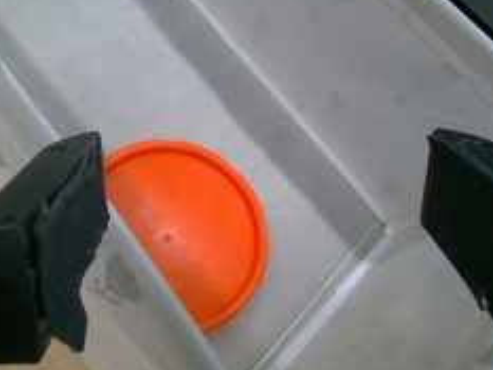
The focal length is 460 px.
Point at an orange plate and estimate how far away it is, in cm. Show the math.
Location: (183, 197)
Edge pixels: (144, 143), (250, 293)
Size in the image = sqrt((250 - 144)^2 + (293 - 143)^2) = 184 px
Real size ≈ 13.1 cm
Distance from the camera = focal length * real size / size in the image = 460 * 13.1 / 184 = 32.8 cm
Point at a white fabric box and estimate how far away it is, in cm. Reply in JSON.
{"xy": [136, 5], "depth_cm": 45.4}
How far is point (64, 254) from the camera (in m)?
0.076
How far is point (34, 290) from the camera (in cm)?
6.6
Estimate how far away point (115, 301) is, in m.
0.165
